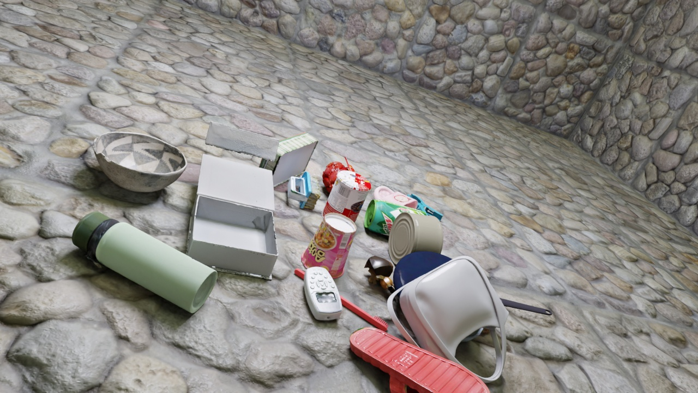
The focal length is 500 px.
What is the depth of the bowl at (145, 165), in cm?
103.3
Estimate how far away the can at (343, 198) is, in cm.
122.2
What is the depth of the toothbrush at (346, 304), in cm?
96.7
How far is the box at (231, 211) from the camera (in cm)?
104.6
